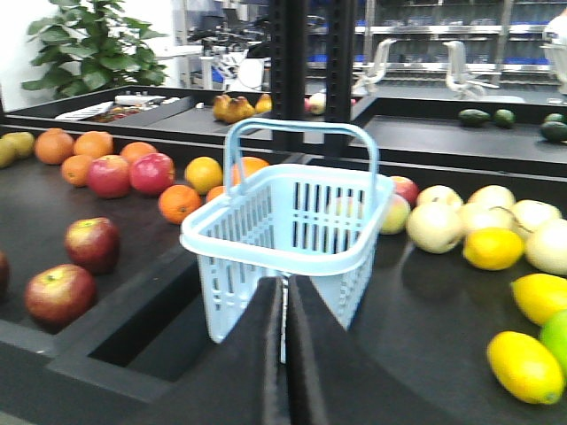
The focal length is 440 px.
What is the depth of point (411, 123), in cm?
159.2
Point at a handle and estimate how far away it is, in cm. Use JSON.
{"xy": [249, 123], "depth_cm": 51.2}
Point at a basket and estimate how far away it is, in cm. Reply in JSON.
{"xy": [296, 219], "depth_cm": 68.9}
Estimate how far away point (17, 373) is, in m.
0.436
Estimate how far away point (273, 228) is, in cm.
68.7
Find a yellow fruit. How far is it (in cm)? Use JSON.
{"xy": [524, 367], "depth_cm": 42.8}
